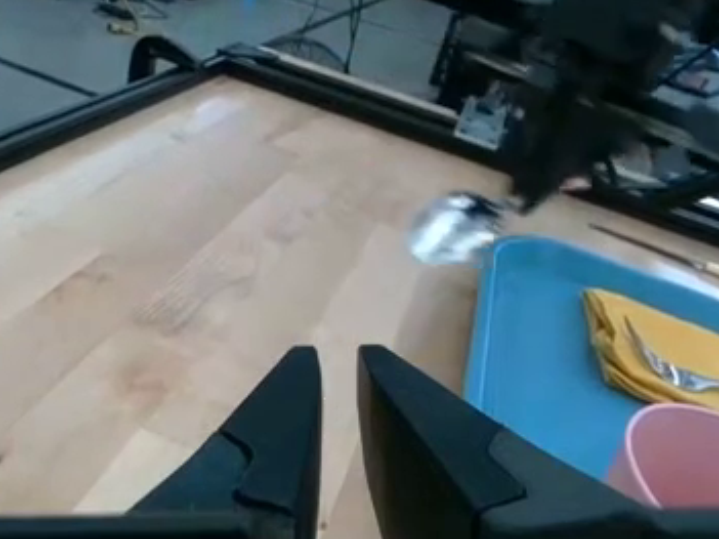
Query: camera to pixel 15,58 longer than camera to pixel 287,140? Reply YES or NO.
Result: YES
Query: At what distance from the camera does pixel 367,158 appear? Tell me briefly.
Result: Roughly 67.0 cm.
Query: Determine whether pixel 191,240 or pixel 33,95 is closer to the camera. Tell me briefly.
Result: Should be pixel 191,240.
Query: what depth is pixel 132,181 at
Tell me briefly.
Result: About 48.8 cm from the camera.
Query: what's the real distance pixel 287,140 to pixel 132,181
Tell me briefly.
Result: I get 20.3 cm.
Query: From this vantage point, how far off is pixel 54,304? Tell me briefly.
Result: It's roughly 34.8 cm from the lens.
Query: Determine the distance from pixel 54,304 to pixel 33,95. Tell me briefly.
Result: ~266.5 cm
